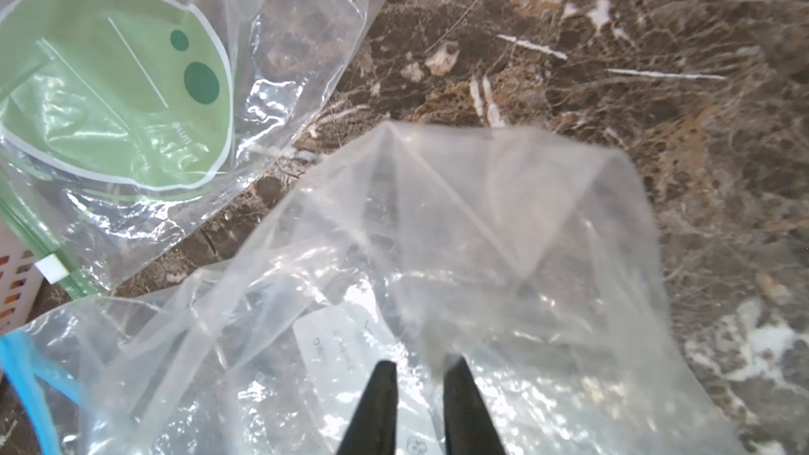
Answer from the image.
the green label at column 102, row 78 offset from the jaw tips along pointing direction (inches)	3.3
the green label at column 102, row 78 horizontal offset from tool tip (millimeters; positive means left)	136
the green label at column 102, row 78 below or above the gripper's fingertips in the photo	above
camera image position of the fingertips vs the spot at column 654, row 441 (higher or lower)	higher
